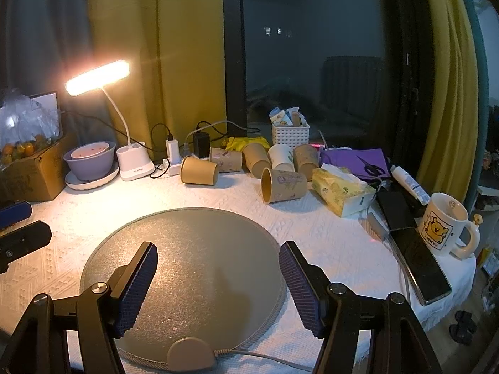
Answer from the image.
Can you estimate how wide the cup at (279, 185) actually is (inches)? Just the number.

2.3

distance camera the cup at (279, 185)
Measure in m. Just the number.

0.408

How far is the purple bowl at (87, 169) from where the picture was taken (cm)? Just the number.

51.9

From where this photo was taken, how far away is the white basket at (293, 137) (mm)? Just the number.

556

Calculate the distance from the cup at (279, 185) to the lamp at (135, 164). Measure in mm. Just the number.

417

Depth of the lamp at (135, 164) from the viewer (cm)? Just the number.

60.9

